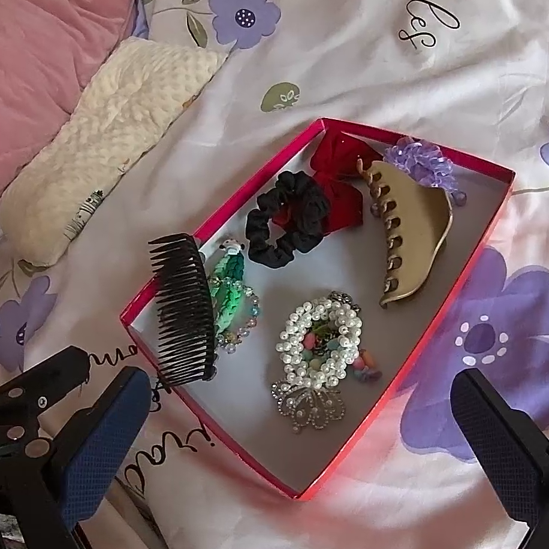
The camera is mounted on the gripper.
From the camera's perspective, is 'to the left of the black comb' a wrong description of where the red bow is?
yes

Seen through the front of a slide of this image, which side holds the black comb, right or left?
left

